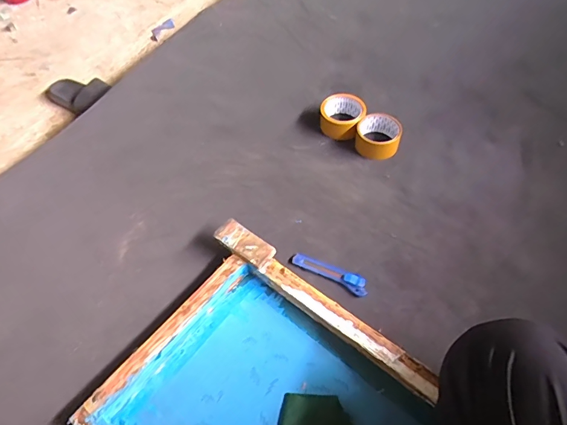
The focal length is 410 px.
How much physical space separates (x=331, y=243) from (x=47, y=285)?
1.569 feet

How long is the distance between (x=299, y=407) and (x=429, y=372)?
186mm

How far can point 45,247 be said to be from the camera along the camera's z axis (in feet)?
2.38

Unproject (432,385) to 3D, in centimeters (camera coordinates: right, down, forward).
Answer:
(20.1, 23.4, 55.7)

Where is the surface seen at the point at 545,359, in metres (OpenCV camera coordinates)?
(0.259, 0.145, 0.407)

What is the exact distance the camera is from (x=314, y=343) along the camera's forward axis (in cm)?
62.6

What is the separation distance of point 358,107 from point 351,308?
0.43 metres

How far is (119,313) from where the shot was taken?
63.9 centimetres

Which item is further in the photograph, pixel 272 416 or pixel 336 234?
pixel 336 234

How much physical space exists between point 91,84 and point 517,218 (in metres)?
1.08

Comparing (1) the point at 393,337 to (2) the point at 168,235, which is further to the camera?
(2) the point at 168,235

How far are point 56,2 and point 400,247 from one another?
1455mm

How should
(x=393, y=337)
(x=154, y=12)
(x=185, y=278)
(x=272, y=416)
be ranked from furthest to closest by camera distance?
1. (x=154, y=12)
2. (x=185, y=278)
3. (x=393, y=337)
4. (x=272, y=416)

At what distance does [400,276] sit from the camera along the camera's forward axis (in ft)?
2.19

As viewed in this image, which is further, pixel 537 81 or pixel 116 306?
pixel 537 81

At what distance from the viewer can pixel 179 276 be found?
692mm

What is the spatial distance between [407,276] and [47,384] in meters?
0.57

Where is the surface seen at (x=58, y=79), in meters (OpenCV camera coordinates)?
(-0.654, -0.385, 1.199)

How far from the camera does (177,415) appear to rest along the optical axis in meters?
0.57

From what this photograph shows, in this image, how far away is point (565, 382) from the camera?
0.39 meters

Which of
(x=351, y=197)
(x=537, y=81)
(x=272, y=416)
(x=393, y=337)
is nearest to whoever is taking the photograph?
(x=272, y=416)

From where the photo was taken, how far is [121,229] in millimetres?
755

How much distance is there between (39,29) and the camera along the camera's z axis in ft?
4.43
